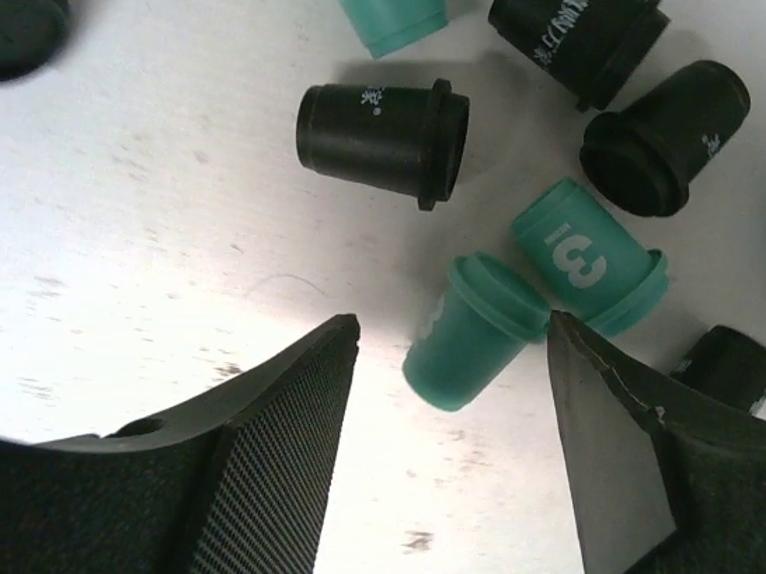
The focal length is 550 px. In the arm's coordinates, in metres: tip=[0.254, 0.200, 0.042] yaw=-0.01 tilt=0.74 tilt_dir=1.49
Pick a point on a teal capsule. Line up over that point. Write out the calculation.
Teal capsule: at (466, 352)
Where the gripper would land: (430, 314)
Gap right in the image ≈ 0.010 m
Gap up in the image ≈ -0.010 m
Image right, in the arm's axes = (cos(yaw), sin(yaw)) = (cos(-0.01), sin(-0.01)) = (1.000, -0.010)
Image up, in the arm's axes = (-sin(yaw), cos(yaw)) = (0.010, 1.000)
Move = gap right × image right + gap up × image up = 0.010 × (1.000, -0.010) + (-0.010) × (0.010, 1.000) = (0.010, -0.010) m
New position = tip + move = (0.254, 0.200) + (0.010, -0.010) = (0.264, 0.190) m
Length of the move = √(0.010² + (-0.010)²) = 0.014 m
Lined up before moving (within 0.02 m)? 0.014 < 0.02, so yes
